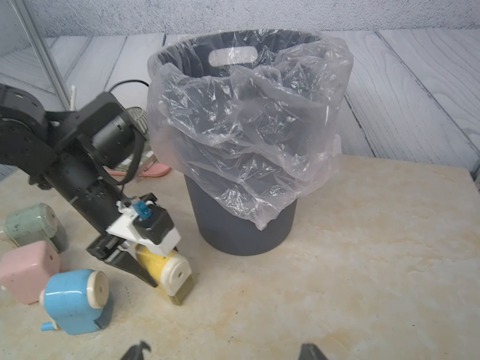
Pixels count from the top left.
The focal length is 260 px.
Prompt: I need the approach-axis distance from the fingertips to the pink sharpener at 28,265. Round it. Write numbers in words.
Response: Twenty-three centimetres

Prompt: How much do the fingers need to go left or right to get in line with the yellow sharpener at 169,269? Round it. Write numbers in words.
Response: Eight centimetres left

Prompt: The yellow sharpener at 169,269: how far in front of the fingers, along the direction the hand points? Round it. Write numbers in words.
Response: Twenty-one centimetres

